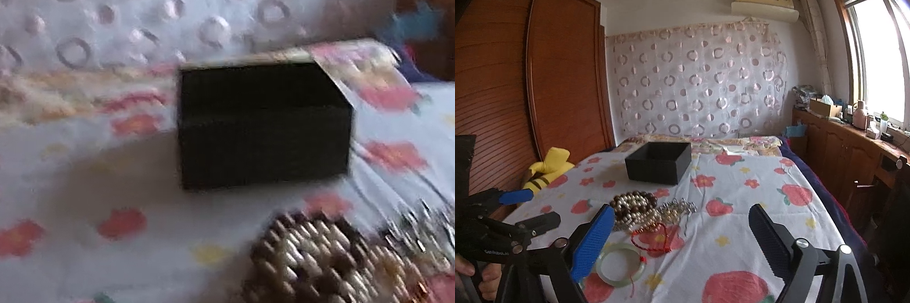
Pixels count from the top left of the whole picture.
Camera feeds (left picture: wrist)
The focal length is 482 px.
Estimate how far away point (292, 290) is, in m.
0.239
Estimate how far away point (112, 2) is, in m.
1.873
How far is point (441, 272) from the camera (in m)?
0.274
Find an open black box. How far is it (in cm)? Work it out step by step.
Position in the image: (264, 133)
Edges: (176, 130), (353, 116)
Apparent size = sqrt((353 - 176)^2 + (130 - 116)^2) = 178 px
Real size ≈ 12.2 cm
Depth = focal length * real size / apparent size = 482 * 12.2 / 178 = 33.0 cm
